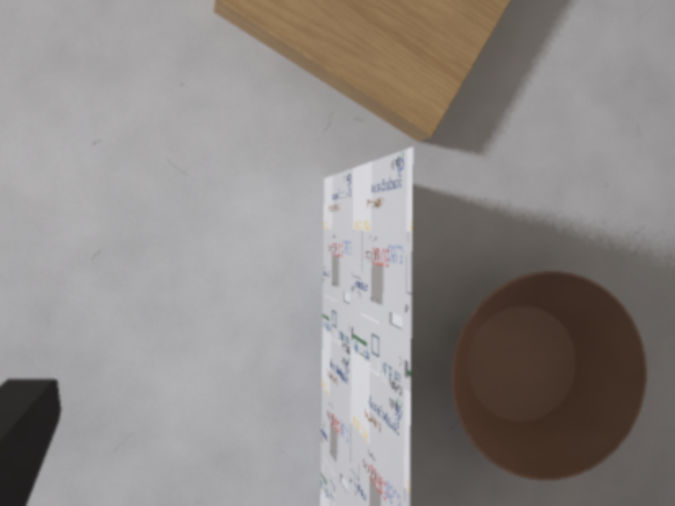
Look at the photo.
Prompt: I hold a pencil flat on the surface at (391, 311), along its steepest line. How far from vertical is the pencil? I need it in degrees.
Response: 0

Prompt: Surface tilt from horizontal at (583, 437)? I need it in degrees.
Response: 59

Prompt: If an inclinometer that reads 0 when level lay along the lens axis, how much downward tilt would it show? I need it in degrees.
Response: 79

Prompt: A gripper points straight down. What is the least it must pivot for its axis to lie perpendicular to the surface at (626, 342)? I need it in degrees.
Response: 62

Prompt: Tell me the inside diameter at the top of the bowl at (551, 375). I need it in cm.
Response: 8

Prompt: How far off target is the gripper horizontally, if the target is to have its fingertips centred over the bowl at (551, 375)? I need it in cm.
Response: 12

